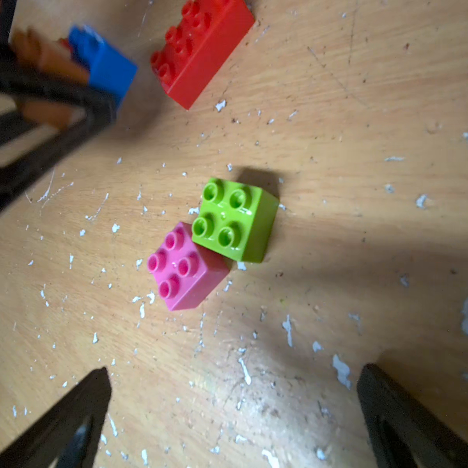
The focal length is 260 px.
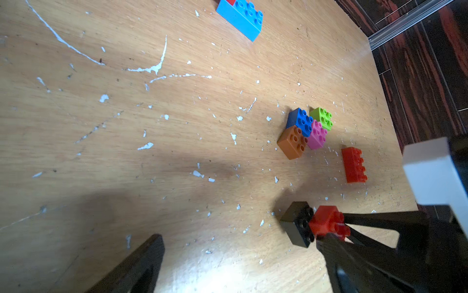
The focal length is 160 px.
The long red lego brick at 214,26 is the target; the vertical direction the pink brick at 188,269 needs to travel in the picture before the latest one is up.
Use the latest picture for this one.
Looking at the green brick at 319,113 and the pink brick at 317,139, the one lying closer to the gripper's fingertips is the pink brick.
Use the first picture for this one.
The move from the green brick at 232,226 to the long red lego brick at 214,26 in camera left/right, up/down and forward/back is 0.010m left, 0.104m up and 0.030m forward.
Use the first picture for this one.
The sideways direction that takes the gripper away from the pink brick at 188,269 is right.
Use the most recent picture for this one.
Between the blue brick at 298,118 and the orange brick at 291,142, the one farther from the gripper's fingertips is the blue brick.
